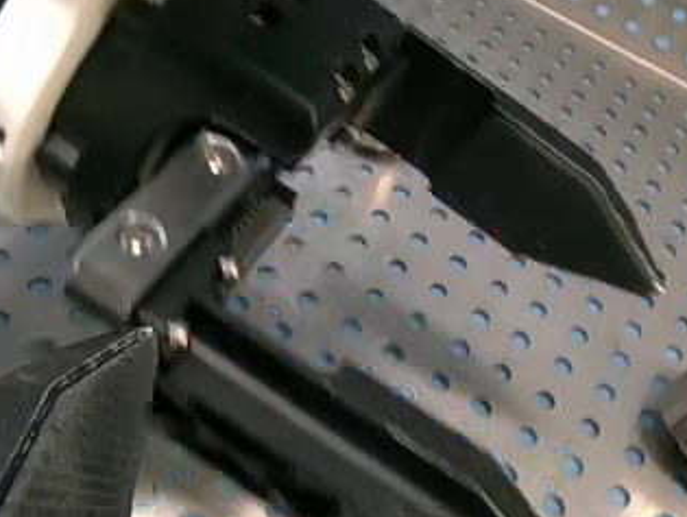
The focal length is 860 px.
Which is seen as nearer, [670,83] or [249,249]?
[249,249]

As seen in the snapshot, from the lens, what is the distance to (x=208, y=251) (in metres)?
0.135

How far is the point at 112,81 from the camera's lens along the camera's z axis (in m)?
0.134

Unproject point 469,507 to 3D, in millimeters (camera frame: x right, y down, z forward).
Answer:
(19, 38, 129)

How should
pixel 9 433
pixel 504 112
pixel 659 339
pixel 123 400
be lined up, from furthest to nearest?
1. pixel 659 339
2. pixel 504 112
3. pixel 123 400
4. pixel 9 433

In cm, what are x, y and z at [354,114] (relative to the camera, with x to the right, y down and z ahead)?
(0.2, -2.8, 16.8)

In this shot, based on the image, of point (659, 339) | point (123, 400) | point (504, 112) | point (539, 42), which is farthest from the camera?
point (539, 42)

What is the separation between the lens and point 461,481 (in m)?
0.128

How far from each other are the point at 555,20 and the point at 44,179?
31.1cm

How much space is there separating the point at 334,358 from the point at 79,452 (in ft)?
0.558

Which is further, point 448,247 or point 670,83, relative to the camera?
point 670,83

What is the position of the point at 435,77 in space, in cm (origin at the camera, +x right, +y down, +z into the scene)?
(1.8, -3.6, 17.1)

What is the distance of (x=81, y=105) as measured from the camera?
13.4 cm

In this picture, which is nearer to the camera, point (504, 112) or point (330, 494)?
point (330, 494)

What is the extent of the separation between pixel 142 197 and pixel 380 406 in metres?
0.048

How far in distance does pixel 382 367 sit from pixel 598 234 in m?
0.090

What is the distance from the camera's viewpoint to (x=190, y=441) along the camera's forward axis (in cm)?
14.7

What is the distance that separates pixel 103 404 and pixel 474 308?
199 millimetres

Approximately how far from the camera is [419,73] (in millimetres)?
170

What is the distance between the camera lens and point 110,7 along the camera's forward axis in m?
0.130

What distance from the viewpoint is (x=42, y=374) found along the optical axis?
83 mm

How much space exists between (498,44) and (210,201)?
26.8 cm

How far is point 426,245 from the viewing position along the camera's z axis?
11.25 inches
